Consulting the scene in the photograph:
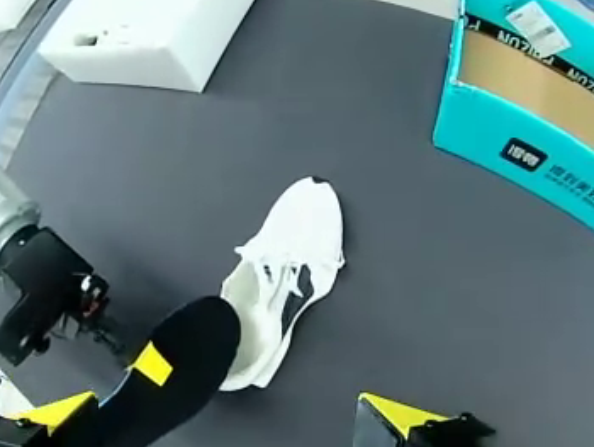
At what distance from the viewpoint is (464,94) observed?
14.39 inches

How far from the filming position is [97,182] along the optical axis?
58.2 centimetres

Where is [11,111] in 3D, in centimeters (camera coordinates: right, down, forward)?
(-76.6, -35.2, 72.5)

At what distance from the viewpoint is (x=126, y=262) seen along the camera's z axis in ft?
1.729

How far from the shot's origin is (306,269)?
0.430m

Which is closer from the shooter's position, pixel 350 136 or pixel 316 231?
pixel 316 231

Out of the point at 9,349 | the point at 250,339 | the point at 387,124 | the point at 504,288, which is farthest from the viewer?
the point at 387,124

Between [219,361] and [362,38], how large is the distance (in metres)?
0.567

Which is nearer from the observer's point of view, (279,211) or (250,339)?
(250,339)

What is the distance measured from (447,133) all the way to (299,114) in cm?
22.7

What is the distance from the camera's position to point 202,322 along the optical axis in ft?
1.111

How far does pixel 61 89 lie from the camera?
2.257 feet

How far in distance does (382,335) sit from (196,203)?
0.335 metres

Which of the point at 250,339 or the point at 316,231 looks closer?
the point at 250,339

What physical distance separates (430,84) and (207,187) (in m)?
0.402

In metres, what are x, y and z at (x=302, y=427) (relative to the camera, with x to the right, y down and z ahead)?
(0.017, 0.268, 0.421)

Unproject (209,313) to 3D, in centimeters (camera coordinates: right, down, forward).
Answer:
(-8.8, 9.2, 34.8)

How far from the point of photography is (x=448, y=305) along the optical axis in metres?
0.440

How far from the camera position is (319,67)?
0.569 metres

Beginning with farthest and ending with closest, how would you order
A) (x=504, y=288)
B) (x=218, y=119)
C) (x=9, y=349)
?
(x=218, y=119) > (x=504, y=288) > (x=9, y=349)

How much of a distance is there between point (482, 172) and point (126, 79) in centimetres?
64.9

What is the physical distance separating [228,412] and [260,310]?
0.177m

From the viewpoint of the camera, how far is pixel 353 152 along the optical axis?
517mm
